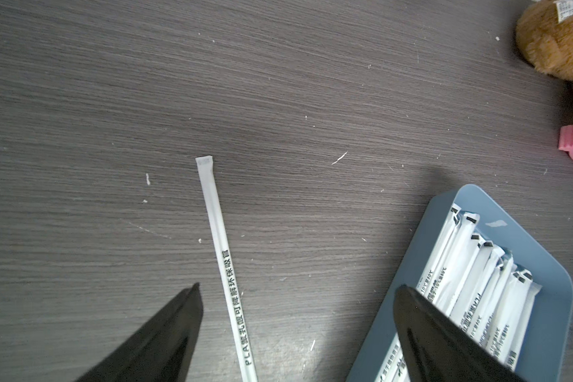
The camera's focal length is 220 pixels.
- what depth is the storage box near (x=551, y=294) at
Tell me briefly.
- Approximately 0.260 meters.
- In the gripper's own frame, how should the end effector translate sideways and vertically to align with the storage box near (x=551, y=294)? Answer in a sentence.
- The sideways and vertical offset from the gripper's axis to the storage box near (x=551, y=294) is 0.305 meters right and 0.144 meters down.
